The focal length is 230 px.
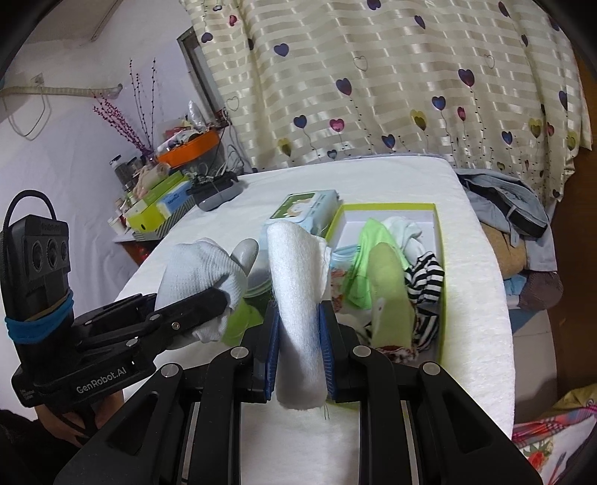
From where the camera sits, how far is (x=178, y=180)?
2.533 feet

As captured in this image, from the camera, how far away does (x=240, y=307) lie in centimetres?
23.1

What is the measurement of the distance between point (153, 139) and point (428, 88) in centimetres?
120.8

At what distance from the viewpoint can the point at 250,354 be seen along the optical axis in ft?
0.253

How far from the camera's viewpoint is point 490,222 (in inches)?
17.71

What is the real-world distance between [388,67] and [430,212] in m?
0.538

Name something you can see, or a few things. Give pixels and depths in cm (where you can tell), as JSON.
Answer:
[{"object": "table", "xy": [475, 261], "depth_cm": 22.9}, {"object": "rolled white fluffy cloth", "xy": [297, 284], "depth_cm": 11.0}, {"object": "green-rimmed box", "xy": [440, 261]}]

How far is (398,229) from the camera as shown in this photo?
24.4 centimetres

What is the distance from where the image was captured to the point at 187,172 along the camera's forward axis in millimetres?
873

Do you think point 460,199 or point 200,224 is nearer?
point 460,199

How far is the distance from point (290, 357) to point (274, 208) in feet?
1.408

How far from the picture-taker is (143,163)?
3.652 ft

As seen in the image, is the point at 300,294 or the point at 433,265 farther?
the point at 433,265

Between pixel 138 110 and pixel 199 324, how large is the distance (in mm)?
1295

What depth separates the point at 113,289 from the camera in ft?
3.304

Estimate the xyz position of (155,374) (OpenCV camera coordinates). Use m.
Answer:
(-0.049, 0.043, 0.060)

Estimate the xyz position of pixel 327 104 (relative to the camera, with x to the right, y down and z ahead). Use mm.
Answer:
(99, -483, 648)

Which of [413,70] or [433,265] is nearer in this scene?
[433,265]
